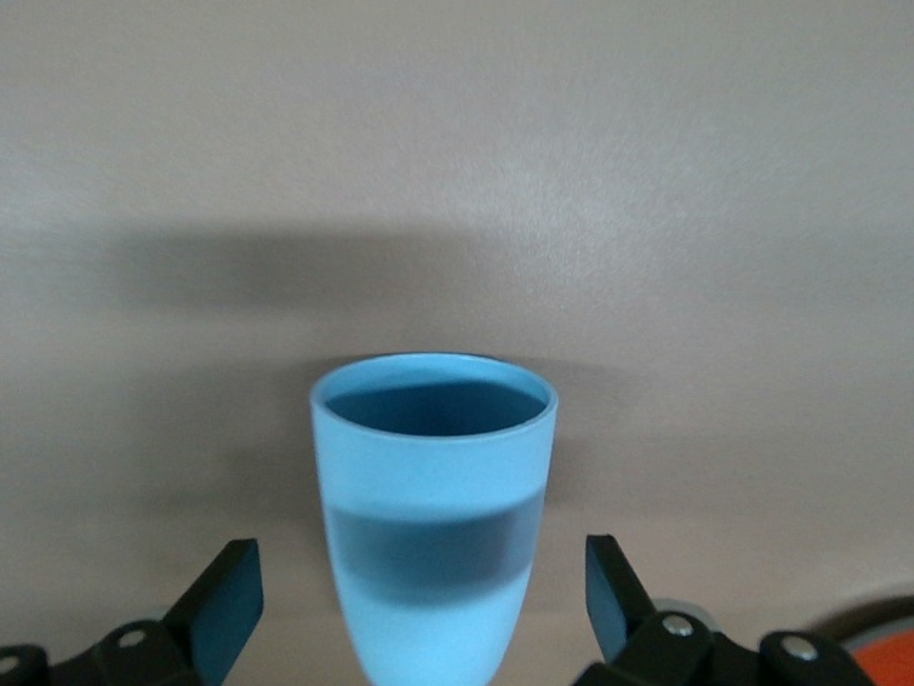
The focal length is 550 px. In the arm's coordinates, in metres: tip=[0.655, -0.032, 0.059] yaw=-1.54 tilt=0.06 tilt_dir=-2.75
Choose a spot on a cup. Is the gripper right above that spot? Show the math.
Cup: pixel (433, 472)
Going straight down, the gripper lands at: (424, 546)
Offset right in the image ≈ 0.004 m
Offset up in the image ≈ 0.027 m
Image right, in the arm's axes = (cos(yaw), sin(yaw)) = (cos(-1.54), sin(-1.54)) = (0.031, -1.000)
Image up, in the arm's axes = (-sin(yaw), cos(yaw)) = (1.000, 0.031)
Move = offset right × image right + offset up × image up = 0.004 × (0.031, -1.000) + 0.027 × (1.000, 0.031) = (0.027, -0.003) m
New position = tip + move = (0.655, -0.032) + (0.027, -0.003) = (0.682, -0.035) m
Distance to move = √(0.027² + (-0.003)²) = 0.027 m
Lined up (within 0.02 m)? 0.027 ≥ 0.02, so no
